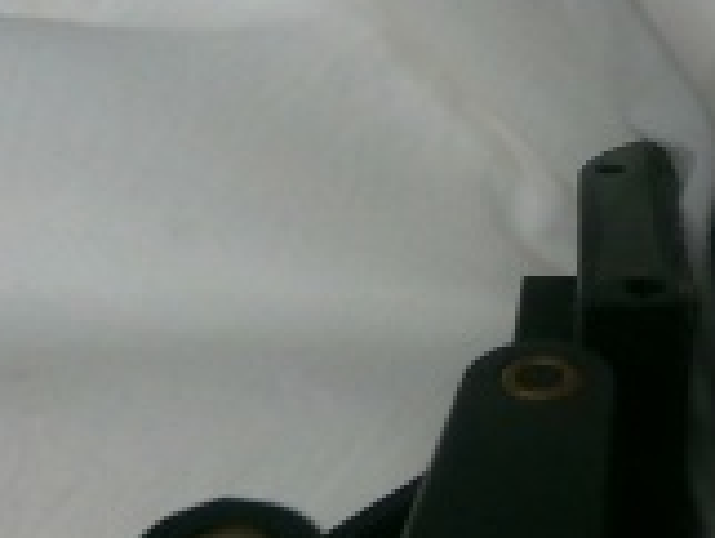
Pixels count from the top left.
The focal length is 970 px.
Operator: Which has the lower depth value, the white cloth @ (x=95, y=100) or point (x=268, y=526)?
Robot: Point (x=268, y=526) is closest.
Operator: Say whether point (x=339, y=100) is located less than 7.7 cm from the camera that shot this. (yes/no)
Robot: No
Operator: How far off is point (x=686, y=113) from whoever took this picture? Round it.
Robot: 10 cm from the camera.
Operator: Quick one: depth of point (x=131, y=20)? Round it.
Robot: 15 cm from the camera.
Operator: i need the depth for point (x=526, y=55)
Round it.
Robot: Close to 12 cm.
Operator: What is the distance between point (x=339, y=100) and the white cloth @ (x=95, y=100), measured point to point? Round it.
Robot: Somewhere around 3 cm.
